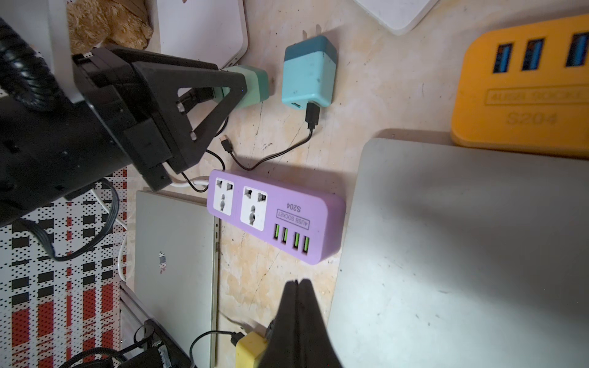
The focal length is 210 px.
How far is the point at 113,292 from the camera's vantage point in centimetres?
55.7

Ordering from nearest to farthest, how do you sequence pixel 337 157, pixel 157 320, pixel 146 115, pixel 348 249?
pixel 146 115 < pixel 348 249 < pixel 337 157 < pixel 157 320

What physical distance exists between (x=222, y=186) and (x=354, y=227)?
0.145m

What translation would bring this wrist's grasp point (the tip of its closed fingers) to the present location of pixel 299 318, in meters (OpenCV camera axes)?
(0.001, -0.004, -0.020)

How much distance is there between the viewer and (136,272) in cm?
45.8

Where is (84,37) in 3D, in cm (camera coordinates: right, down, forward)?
(-36.7, -23.0, 35.5)

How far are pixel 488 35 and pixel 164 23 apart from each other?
46.6 cm

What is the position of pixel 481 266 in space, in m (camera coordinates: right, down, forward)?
(0.100, 0.044, 0.112)

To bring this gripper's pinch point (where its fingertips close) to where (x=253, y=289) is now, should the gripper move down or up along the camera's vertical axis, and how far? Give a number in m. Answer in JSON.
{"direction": "down", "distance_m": 0.067}

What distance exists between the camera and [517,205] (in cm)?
10.4

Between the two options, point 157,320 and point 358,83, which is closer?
point 358,83

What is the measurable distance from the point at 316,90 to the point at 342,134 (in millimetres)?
40

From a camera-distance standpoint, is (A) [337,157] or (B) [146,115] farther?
(A) [337,157]

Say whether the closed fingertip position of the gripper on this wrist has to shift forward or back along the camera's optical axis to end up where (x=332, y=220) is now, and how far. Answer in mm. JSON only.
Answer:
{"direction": "forward", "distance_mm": 60}

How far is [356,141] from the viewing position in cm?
16.8

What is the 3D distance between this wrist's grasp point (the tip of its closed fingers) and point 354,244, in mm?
74

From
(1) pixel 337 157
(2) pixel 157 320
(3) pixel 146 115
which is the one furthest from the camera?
(2) pixel 157 320

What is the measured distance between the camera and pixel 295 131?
206 millimetres

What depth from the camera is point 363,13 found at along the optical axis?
16.5cm

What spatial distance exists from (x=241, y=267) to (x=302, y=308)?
195 mm

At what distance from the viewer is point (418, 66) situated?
14.2cm

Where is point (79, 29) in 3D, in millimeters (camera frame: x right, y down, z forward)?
(-366, -237, 347)

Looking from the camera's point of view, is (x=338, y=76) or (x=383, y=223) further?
(x=338, y=76)

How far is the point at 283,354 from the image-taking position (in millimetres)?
60

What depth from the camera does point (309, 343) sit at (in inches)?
2.54

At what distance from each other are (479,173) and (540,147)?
25 mm

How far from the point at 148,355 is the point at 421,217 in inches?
18.11
